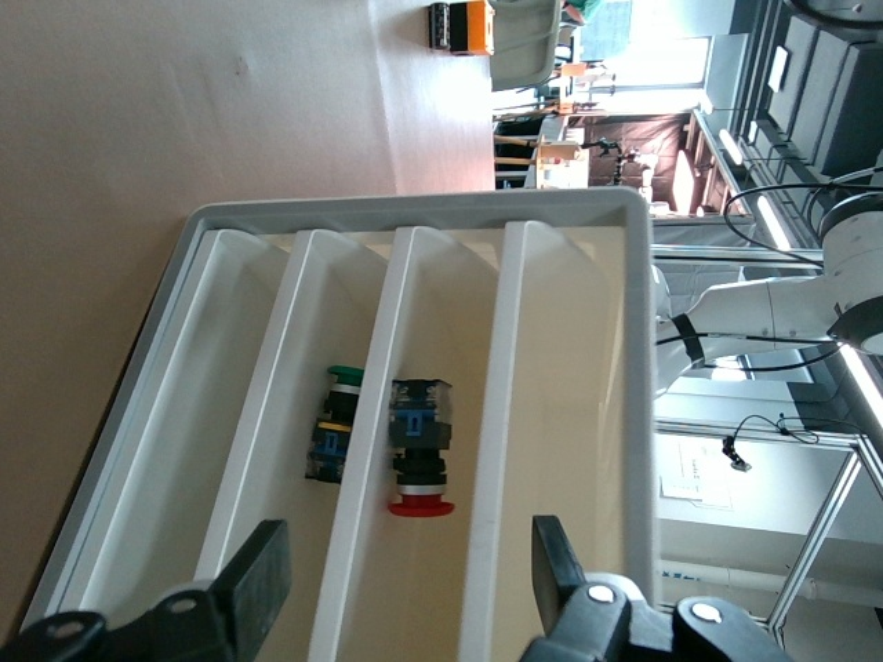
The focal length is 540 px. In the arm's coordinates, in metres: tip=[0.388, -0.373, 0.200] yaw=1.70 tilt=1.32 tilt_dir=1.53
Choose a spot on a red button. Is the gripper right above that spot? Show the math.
Red button: pixel (418, 448)
Where the gripper would land: left of the image
Error right in the image ~ 0.125 m
Error up in the image ~ -0.033 m
Image right, in the arm's axes = (cos(yaw), sin(yaw)) = (cos(1.70), sin(1.70)) = (-0.129, 0.992)
Image up, in the arm's axes = (-sin(yaw), cos(yaw)) = (-0.992, -0.129)
Move = error right * image right + error up * image up = 0.125 * (-0.129, 0.992) + (-0.033) * (-0.992, -0.129) = (0.017, 0.128) m
Goal = tip + move = (0.388, -0.373) + (0.017, 0.128) = (0.405, -0.245) m
Length of the move = sqrt(0.017**2 + 0.128**2) = 0.129 m
Lined up (within 0.02 m)? 0.129 >= 0.02, so no
